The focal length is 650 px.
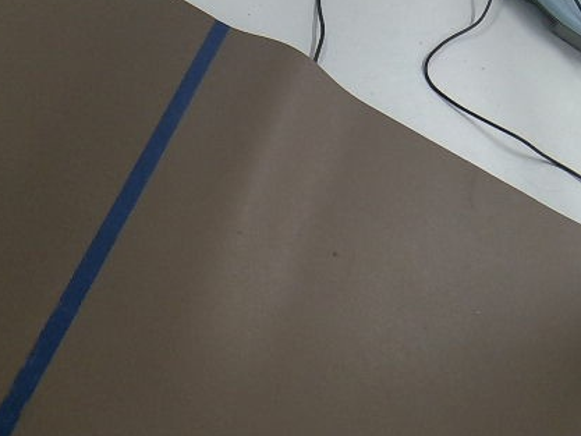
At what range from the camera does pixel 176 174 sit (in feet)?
1.202

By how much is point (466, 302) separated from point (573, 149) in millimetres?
342

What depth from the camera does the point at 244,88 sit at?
40.9 centimetres

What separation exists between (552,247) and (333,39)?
27.9 cm

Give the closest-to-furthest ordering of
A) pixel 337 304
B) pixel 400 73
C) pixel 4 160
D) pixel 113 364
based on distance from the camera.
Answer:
pixel 113 364, pixel 4 160, pixel 337 304, pixel 400 73

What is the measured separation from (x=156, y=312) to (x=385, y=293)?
0.136 meters

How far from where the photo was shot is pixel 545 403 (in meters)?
0.394

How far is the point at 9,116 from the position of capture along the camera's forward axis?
345mm

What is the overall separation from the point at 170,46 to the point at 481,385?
0.910 feet

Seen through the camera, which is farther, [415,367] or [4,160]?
[415,367]

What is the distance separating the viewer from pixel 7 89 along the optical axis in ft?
1.153

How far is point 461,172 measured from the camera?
0.448m

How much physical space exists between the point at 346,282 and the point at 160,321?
11.1cm

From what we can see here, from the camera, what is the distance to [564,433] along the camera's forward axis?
1.279ft

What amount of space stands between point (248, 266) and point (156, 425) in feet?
0.323

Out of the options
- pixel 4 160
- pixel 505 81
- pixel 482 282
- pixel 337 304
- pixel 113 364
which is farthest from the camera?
pixel 505 81

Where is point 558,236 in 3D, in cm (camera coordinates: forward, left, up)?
(45.7, -19.1, -1.3)

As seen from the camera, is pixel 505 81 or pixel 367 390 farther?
pixel 505 81

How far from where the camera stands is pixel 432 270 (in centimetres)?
40.4

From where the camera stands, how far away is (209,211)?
365 mm

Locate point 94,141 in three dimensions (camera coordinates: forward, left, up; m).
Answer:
(0.357, 0.105, 0.041)

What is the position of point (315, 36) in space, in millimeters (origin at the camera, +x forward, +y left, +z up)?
(597, -23, 163)

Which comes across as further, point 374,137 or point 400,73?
point 400,73
